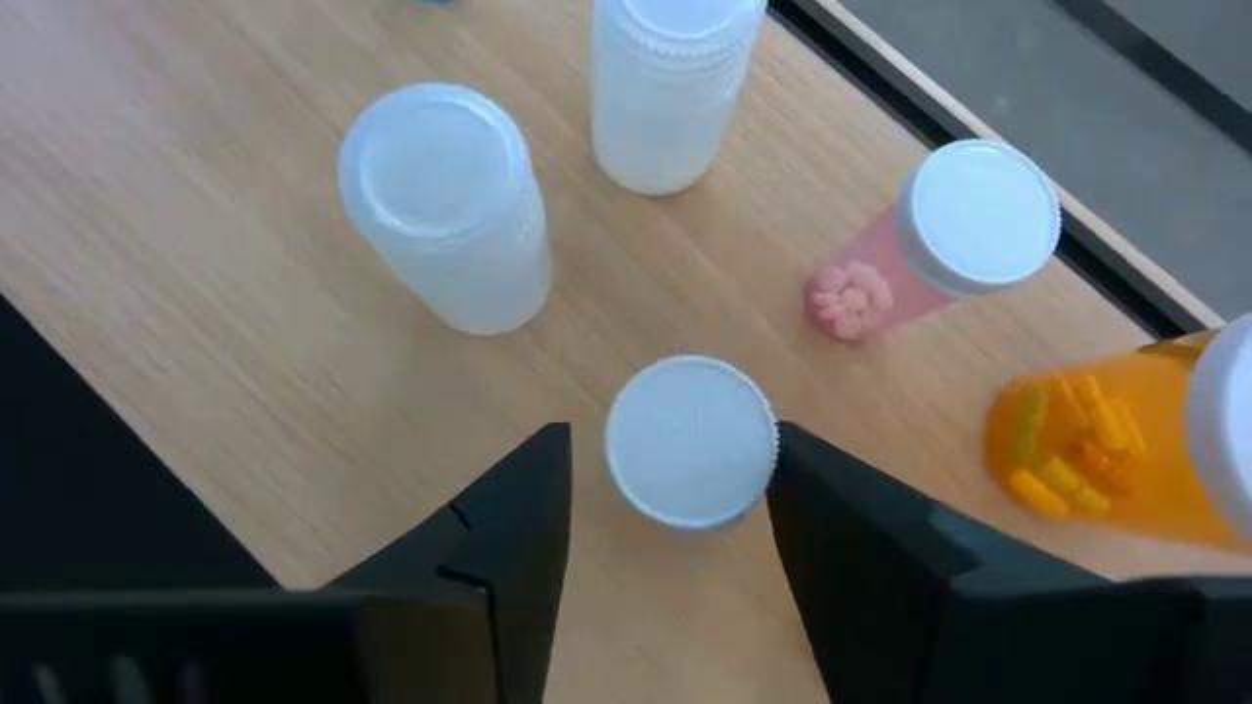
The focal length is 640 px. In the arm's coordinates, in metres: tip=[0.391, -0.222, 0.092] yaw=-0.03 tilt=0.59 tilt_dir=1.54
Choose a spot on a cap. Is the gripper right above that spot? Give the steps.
Cap: at (689, 431)
Going straight down, the gripper lands at: (683, 461)
Error right in the picture ≈ 0.000 m
Error up in the picture ≈ 0.003 m
Picture right, in the arm's axes = (cos(yaw), sin(yaw)) = (cos(-0.03), sin(-0.03)) = (1.000, -0.030)
Picture up, in the arm's axes = (-sin(yaw), cos(yaw)) = (0.030, 1.000)
Move = error right × picture right + error up × picture up = 0.000 × (1.000, -0.030) + 0.003 × (0.030, 1.000) = (0.000, 0.003) m
Goal = tip + move = (0.391, -0.222) + (0.000, 0.003) = (0.391, -0.219) m
Length of the move = √(0.000² + 0.003²) = 0.003 m
Lined up (within 0.02 m)? 0.003 < 0.02, so yes
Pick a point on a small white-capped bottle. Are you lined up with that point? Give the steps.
Small white-capped bottle: at (441, 196)
Going straight down, the gripper lands at: (683, 461)
Error right in the picture ≈ -0.042 m
Error up in the picture ≈ 0.046 m
Picture right, in the arm's axes = (cos(yaw), sin(yaw)) = (cos(-0.03), sin(-0.03)) = (1.000, -0.030)
Picture up, in the arm's axes = (-sin(yaw), cos(yaw)) = (0.030, 1.000)
Move = error right × picture right + error up × picture up = -0.042 × (1.000, -0.030) + 0.046 × (0.030, 1.000) = (-0.041, 0.047) m
Goal = tip + move = (0.391, -0.222) + (-0.041, 0.047) = (0.350, -0.175) m
Length of the move = √((-0.041)² + 0.047²) = 0.062 m
Lined up (within 0.02 m)? 0.062 ≥ 0.02, so no
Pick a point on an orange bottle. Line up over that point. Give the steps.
Orange bottle: at (1119, 431)
Going straight down, the gripper lands at: (683, 461)
Error right in the picture ≈ 0.093 m
Error up in the picture ≈ 0.008 m
Picture right, in the arm's axes = (cos(yaw), sin(yaw)) = (cos(-0.03), sin(-0.03)) = (1.000, -0.030)
Picture up, in the arm's axes = (-sin(yaw), cos(yaw)) = (0.030, 1.000)
Move = error right × picture right + error up × picture up = 0.093 × (1.000, -0.030) + 0.008 × (0.030, 1.000) = (0.093, 0.005) m
Goal = tip + move = (0.391, -0.222) + (0.093, 0.005) = (0.484, -0.217) m
Length of the move = √(0.093² + 0.005²) = 0.093 m
Lined up before the move (within 0.02 m)? 0.093 ≥ 0.02, so no
